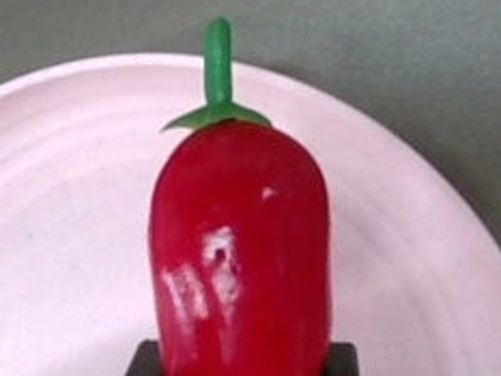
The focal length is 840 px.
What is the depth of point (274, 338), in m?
0.130
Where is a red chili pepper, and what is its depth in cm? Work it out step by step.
Location: (239, 304)
Edge pixels: (155, 300), (330, 300)
Apparent span = 330 - 155 = 175 px
Physical span ≈ 2.8 cm
Depth = focal length · physical span / apparent span = 840 · 2.8 / 175 = 13.4 cm
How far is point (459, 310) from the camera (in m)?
0.206
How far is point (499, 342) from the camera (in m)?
0.201
